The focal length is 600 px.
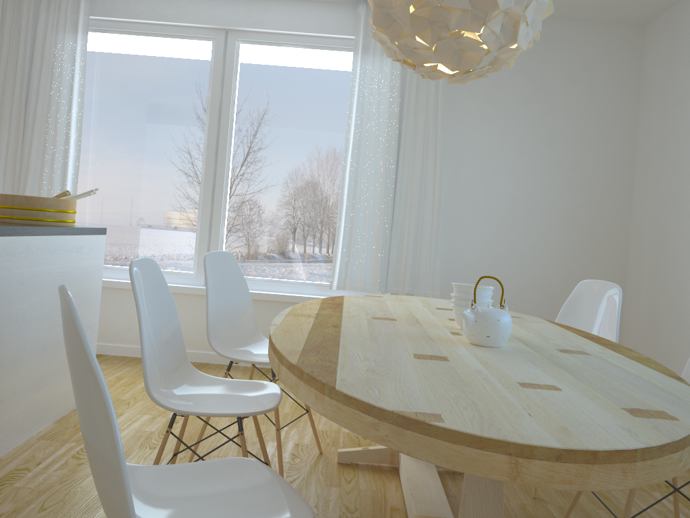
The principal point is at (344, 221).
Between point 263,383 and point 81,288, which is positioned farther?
point 81,288

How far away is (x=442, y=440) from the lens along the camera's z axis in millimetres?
1002

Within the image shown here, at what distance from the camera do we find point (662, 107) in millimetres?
4020

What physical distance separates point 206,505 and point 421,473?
1.36m

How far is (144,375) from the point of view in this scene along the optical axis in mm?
1756

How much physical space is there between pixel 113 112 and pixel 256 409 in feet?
10.9

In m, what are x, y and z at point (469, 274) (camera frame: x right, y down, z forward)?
(0.90, 0.38, 4.34)

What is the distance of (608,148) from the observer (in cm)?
435

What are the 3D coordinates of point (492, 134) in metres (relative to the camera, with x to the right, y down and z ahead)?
(1.08, -0.63, 4.36)

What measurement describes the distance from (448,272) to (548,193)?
93cm

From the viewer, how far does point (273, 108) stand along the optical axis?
446 cm

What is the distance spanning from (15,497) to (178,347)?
789 millimetres

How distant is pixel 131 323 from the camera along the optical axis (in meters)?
4.36

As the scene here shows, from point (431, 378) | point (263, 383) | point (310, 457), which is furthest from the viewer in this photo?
point (310, 457)

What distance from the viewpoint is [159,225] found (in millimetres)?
4461

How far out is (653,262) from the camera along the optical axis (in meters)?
3.96

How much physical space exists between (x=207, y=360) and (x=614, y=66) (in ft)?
12.0

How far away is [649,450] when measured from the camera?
989mm

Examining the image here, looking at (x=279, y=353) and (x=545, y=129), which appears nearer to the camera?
(x=279, y=353)

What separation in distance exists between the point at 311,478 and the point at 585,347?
1.26m

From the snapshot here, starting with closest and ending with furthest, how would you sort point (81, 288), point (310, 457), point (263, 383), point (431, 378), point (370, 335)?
1. point (431, 378)
2. point (370, 335)
3. point (263, 383)
4. point (310, 457)
5. point (81, 288)

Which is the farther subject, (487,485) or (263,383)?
(263,383)

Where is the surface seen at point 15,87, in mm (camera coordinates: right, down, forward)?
(-2382, -969, 4315)
